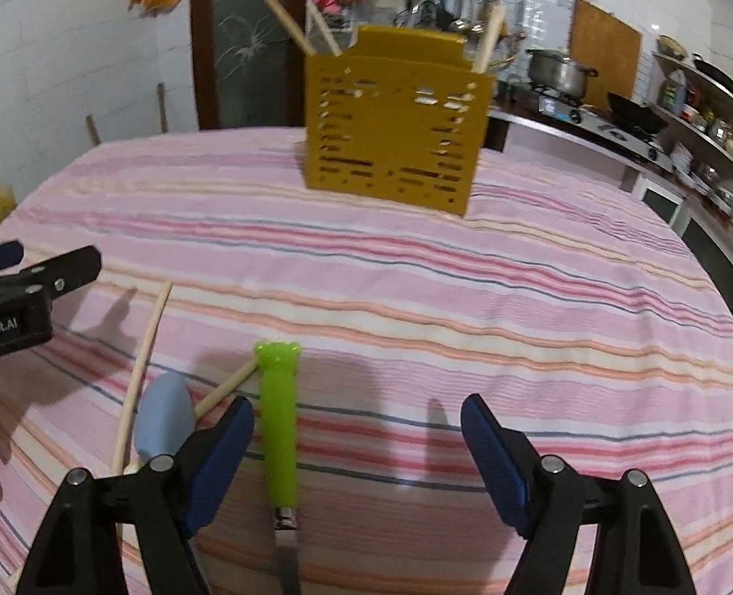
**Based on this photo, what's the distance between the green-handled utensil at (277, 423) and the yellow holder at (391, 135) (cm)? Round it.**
23 cm

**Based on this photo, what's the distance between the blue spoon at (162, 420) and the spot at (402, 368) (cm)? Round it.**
11 cm

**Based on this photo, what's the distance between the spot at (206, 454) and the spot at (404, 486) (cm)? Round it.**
8 cm

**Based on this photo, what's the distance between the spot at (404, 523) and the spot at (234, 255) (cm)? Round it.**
19 cm

